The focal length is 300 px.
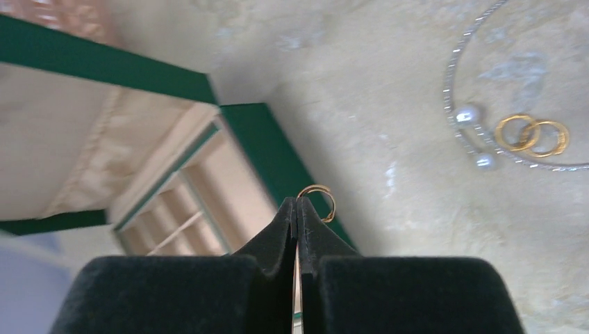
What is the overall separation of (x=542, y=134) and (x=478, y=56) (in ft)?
0.195

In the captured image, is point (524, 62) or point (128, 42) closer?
point (524, 62)

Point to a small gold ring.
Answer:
[321,197]

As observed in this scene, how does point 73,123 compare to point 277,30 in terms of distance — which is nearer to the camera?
point 73,123

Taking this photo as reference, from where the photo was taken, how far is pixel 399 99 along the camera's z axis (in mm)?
212

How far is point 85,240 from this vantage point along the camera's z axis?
520mm

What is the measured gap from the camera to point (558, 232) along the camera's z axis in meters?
0.183

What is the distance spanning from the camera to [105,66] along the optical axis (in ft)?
0.546

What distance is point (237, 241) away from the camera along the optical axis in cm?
25.8

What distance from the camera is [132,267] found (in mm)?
33

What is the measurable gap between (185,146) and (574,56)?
259mm

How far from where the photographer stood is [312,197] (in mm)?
249

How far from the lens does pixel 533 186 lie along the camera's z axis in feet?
0.603

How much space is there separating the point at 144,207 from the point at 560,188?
33.5cm

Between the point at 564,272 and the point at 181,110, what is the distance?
283mm

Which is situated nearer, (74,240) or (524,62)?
(524,62)

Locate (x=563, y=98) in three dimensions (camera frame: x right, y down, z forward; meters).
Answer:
(0.148, -0.041, 0.168)

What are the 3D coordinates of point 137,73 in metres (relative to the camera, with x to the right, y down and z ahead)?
(-0.098, -0.059, 0.180)
